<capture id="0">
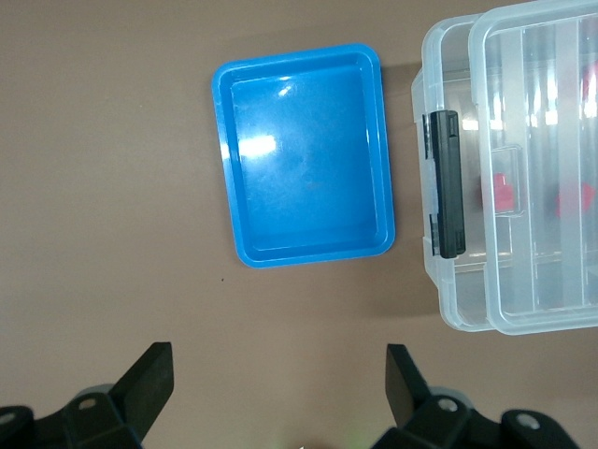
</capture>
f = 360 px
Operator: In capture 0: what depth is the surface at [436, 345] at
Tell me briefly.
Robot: Depth: 65.1 cm.
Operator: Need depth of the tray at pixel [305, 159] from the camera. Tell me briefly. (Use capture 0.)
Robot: Roughly 60.6 cm.
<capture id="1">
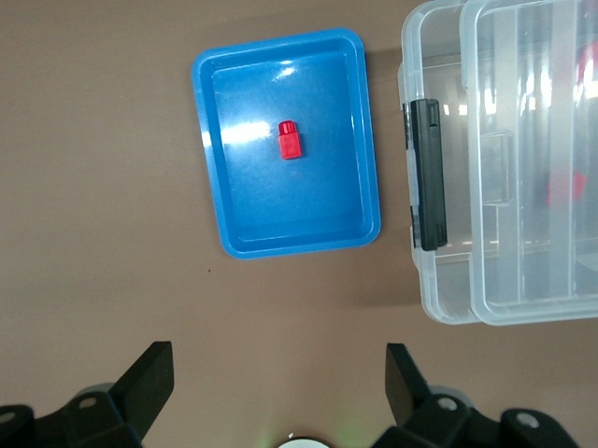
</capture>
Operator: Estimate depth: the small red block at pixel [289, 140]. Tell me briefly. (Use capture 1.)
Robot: Approximately 56.2 cm.
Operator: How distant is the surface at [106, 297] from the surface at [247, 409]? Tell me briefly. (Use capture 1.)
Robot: Somewhere around 33.9 cm.
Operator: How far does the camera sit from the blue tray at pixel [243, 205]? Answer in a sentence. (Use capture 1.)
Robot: It's 61.7 cm away.
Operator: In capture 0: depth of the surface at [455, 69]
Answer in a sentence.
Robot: I'd say 56.2 cm.
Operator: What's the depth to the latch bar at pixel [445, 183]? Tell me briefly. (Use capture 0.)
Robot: Roughly 43.5 cm.
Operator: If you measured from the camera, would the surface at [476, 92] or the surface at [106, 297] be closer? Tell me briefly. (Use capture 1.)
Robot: Should be the surface at [476, 92].
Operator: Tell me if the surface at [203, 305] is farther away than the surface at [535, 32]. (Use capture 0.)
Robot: yes
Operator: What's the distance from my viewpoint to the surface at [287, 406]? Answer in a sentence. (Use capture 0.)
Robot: The depth is 68.0 cm.
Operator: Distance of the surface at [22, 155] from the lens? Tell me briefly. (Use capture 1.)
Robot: 61.4 cm, roughly.
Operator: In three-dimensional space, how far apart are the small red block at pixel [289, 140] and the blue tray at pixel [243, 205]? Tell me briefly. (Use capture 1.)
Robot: Roughly 13.9 cm.
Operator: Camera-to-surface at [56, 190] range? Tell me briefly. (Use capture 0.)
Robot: 62.6 cm from the camera.
